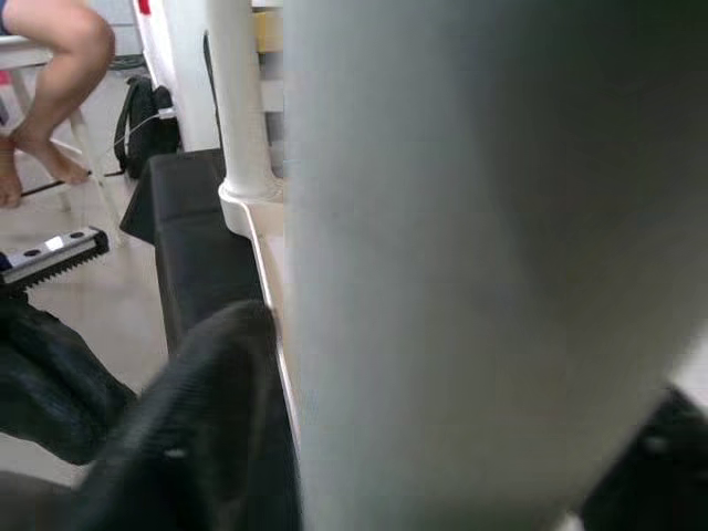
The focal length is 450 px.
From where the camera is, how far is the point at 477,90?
0.121 feet

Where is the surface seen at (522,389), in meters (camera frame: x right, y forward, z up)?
(0.020, 0.052, -0.015)

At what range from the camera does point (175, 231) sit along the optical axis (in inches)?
16.17

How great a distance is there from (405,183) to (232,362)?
44mm

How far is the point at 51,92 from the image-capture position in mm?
974

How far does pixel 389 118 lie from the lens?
0.058 meters

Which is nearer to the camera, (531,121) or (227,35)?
(531,121)

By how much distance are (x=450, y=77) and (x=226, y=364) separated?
0.171 feet

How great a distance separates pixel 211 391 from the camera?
6.4cm

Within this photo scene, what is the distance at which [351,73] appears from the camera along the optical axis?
0.064 metres

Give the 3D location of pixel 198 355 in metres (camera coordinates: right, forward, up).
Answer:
(-0.023, 0.067, -0.014)

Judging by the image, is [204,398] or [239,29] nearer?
[204,398]

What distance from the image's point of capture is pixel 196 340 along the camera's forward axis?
0.073 m

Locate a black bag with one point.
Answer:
(145,123)

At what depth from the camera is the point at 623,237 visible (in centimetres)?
4.3

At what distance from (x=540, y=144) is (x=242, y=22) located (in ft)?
1.118

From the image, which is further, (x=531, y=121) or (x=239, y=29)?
(x=239, y=29)

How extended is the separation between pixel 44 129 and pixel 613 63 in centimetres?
127.5
